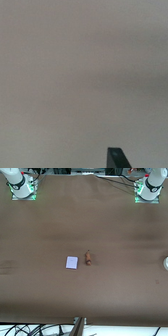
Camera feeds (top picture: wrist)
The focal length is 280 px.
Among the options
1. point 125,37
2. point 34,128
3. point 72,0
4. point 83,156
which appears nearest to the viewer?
point 72,0

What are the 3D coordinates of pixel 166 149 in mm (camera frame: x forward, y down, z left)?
(697, 149, -187)

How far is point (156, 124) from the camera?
0.667 meters

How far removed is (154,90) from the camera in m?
0.632

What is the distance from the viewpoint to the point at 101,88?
613 millimetres

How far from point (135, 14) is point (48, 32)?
0.579 feet

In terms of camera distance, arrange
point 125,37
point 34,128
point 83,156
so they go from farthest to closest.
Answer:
1. point 83,156
2. point 34,128
3. point 125,37

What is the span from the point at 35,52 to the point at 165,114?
1.051ft

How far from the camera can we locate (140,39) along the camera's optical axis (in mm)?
582

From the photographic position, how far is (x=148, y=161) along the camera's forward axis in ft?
2.308

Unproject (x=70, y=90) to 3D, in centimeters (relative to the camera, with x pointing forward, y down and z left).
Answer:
(60.7, 1.4, 3.0)

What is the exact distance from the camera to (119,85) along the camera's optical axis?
0.617 m

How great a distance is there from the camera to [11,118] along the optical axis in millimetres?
615

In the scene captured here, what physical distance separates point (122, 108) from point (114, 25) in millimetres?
186

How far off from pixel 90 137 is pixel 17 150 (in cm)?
17.1

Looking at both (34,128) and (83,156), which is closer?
(34,128)

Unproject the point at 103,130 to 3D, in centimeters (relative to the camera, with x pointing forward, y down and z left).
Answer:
(65.6, 10.3, -4.3)

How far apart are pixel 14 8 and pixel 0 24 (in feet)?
0.142

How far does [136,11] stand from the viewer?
21.96 inches

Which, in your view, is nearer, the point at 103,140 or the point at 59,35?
the point at 59,35

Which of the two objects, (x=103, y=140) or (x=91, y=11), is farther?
(x=103, y=140)

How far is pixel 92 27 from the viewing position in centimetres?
55.8

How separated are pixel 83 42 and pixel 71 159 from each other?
282 mm
